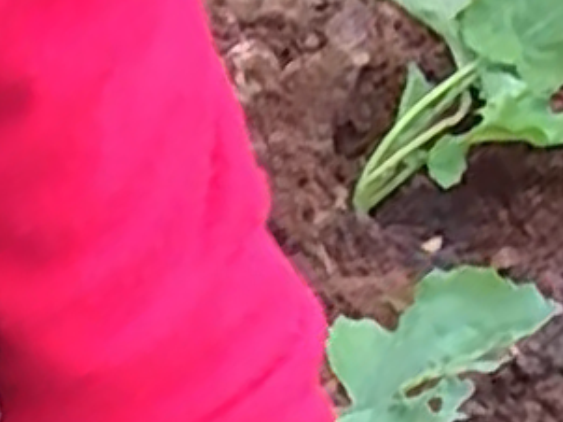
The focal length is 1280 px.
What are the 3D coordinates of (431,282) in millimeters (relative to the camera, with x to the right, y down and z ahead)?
(57, 27, 482)

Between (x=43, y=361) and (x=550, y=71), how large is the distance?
595 millimetres

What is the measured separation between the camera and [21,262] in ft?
0.699

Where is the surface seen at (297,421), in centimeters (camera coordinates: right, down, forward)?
(0.4, 5.0, 30.4)

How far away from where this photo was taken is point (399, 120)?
2.588 ft

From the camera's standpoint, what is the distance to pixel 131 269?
240mm

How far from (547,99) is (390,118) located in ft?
0.335

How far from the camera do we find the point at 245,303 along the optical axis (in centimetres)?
29.0

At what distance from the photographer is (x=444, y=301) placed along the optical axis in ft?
1.544

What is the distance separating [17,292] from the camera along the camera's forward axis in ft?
0.711

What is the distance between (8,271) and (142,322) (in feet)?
0.144

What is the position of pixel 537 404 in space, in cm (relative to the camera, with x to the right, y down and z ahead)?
(12.5, 9.4, 61.9)

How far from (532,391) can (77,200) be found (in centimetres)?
45.0

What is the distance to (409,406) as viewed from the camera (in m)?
0.422

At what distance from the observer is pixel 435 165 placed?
765mm

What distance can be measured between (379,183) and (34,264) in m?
0.594

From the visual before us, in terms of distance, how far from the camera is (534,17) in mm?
771
